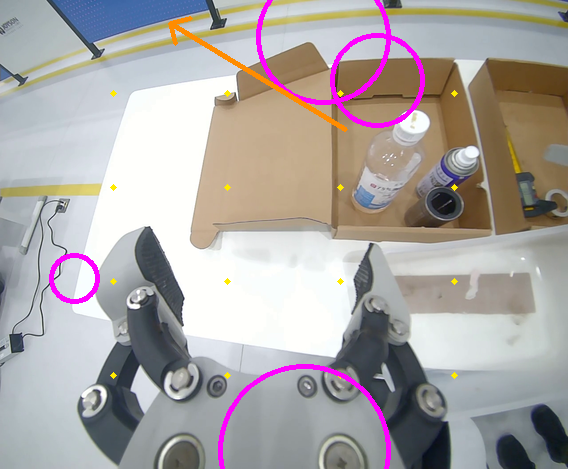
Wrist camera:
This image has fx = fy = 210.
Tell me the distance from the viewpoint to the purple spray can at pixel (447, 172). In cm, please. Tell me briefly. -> Roughly 27.9 cm from the viewpoint.
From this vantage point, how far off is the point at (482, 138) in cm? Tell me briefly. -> Approximately 35.5 cm.
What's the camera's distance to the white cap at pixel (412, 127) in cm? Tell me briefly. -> I'd say 20.2 cm.
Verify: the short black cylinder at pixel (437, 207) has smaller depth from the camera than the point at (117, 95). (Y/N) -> Y
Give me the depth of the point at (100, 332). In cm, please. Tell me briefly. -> Depth: 122.6 cm.
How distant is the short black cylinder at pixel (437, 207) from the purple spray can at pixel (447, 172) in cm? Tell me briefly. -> Around 5.0 cm, point to point.
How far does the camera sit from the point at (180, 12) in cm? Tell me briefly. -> Somewhere near 176.3 cm.
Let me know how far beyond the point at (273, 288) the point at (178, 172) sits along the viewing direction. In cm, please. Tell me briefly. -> The gap is 9.9 cm.
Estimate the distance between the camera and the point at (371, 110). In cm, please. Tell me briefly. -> Depth: 41.5 cm.
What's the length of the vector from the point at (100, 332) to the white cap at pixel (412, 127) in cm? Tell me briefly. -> Around 169.0 cm.
